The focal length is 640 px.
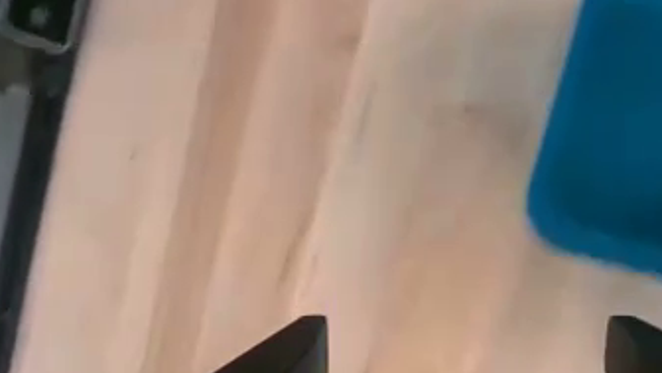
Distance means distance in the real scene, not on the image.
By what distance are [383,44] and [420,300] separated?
0.126m

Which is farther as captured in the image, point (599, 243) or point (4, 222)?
point (4, 222)

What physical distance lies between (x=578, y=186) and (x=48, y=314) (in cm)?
28.2

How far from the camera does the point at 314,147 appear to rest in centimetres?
32.4

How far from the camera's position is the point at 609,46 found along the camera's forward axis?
0.944ft

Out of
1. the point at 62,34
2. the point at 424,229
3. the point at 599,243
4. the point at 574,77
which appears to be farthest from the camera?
the point at 62,34

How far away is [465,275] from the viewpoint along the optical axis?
0.996 ft

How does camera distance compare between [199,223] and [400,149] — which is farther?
[199,223]

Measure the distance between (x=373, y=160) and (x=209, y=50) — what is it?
100mm

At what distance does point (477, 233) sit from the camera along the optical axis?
30.3 centimetres

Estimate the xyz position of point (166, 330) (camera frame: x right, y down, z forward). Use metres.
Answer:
(-0.084, 0.075, 0.341)

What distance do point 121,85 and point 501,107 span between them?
193mm

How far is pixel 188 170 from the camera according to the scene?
0.340 metres

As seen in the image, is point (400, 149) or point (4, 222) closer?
point (400, 149)

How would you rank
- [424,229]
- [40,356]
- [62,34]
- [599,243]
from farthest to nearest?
[40,356] > [62,34] > [424,229] > [599,243]

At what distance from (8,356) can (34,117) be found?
128 mm

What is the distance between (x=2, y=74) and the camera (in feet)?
1.189

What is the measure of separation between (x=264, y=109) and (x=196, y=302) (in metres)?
0.104

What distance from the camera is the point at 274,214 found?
328mm

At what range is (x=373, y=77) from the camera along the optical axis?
0.317m

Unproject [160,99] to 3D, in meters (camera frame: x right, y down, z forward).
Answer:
(-0.084, -0.043, 0.344)

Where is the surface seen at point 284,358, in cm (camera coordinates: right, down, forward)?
(-0.6, 2.3, 8.6)

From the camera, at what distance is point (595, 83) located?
28.9 cm
